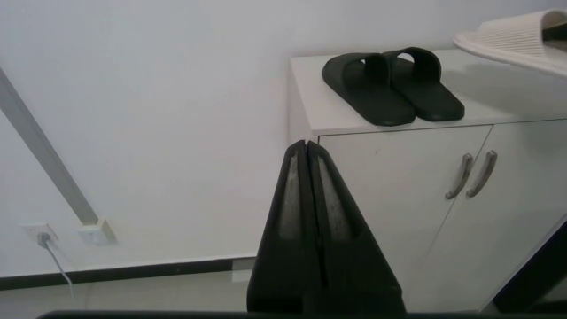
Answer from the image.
[request] For my depth test, please say which of the spot at (114, 109) and the spot at (442, 99) is the farther object.
(1) the spot at (114, 109)
(2) the spot at (442, 99)
[reply] (1) the spot at (114, 109)
[request] depth of the spot at (445, 214)
(1) 84.0 centimetres
(2) 172.0 centimetres
(3) 41.0 centimetres
[reply] (3) 41.0 centimetres
[request] The spot at (20, 195) closer than 99 centimetres to the lens?
(1) Yes
(2) No
[reply] (1) Yes
[request] Which one is more distant from the lens: the spot at (54, 90) or the spot at (557, 165)?
(1) the spot at (54, 90)
(2) the spot at (557, 165)
[reply] (1) the spot at (54, 90)
[request] camera to the spot at (400, 174) distance pls
(1) 34.3 centimetres
(2) 17.4 centimetres
[reply] (1) 34.3 centimetres
[request] Estimate the real-world distance between the spot at (400, 174) and the spot at (54, 90).
(1) 34.5 centimetres
(2) 54.4 centimetres
(3) 85.7 centimetres
(4) 21.9 centimetres
[reply] (2) 54.4 centimetres
